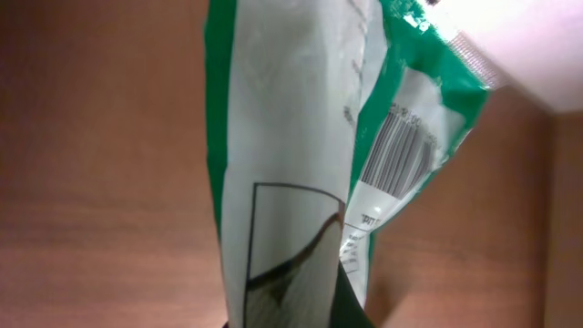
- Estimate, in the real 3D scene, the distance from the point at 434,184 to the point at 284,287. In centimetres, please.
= 56.7
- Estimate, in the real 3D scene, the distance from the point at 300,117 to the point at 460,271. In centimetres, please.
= 65.3
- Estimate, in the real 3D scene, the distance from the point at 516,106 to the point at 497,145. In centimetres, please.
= 11.6
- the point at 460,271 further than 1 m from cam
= No
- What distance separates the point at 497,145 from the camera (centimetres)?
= 70.7
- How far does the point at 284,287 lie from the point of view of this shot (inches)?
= 2.3
